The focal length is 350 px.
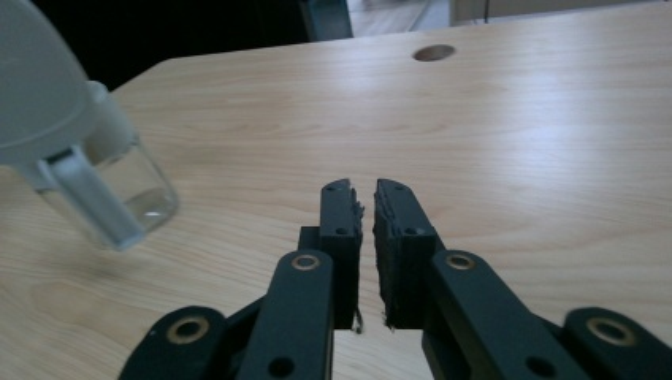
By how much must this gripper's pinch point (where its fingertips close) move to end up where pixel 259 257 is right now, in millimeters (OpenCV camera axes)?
(-59, 38, 114)

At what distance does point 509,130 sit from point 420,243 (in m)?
0.231

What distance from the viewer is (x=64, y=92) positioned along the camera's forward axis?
0.187 meters

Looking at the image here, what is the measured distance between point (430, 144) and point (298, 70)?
0.880 feet

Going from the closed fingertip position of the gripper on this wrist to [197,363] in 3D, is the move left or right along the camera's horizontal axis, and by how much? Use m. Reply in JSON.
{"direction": "left", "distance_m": 0.028}

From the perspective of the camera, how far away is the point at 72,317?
0.224m

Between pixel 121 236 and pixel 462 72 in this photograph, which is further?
pixel 462 72

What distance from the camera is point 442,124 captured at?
29.2 centimetres

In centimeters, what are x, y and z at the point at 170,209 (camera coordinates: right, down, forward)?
(-13.5, 1.7, 28.2)

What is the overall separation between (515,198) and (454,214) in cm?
3.9

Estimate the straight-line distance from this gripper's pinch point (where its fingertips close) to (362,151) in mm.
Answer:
182

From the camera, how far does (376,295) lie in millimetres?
185

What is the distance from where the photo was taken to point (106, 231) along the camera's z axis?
21.4 centimetres

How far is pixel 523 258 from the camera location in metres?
0.182

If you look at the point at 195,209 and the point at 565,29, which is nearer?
the point at 195,209

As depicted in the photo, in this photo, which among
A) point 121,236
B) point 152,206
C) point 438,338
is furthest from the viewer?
point 152,206

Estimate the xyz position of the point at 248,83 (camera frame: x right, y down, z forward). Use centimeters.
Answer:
(-12.2, -14.9, 48.1)

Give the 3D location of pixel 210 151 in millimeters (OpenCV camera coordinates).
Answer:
(-129, -40, 354)

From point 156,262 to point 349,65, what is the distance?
322 mm

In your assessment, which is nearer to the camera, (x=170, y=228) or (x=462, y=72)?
(x=170, y=228)

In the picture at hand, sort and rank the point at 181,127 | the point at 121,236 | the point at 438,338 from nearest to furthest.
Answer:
the point at 438,338, the point at 121,236, the point at 181,127

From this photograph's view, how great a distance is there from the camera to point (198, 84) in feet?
1.734

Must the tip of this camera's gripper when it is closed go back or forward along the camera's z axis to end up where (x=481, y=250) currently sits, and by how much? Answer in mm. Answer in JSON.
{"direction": "forward", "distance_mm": 78}

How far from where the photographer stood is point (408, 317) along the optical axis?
0.080 m

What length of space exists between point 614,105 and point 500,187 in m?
0.126

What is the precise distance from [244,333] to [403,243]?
0.120 ft

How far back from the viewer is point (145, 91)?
1.872ft
